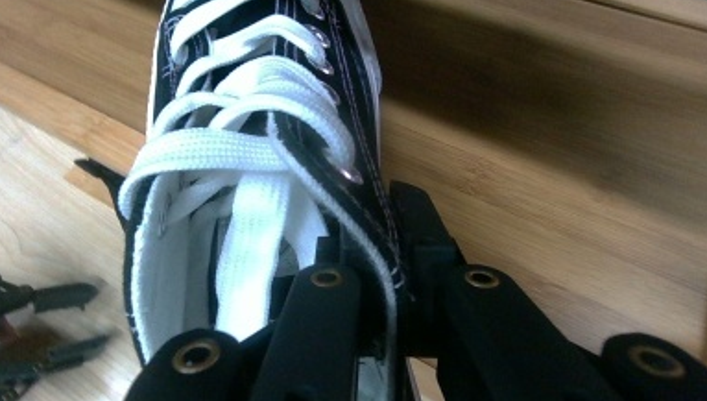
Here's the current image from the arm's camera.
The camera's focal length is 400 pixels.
From the viewpoint of this shot, is point (x=648, y=296) under 6.4 centimeters away? (Y/N) -> N
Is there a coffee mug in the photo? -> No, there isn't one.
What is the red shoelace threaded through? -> The lace is white, threaded through shoe eyelets.
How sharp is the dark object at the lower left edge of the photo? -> It looks blurry and out of focus.
how far apart point (x=582, y=320) and the sneaker at pixel (x=255, y=161)
In centimetres, please. Round it. Just the number. -> 13
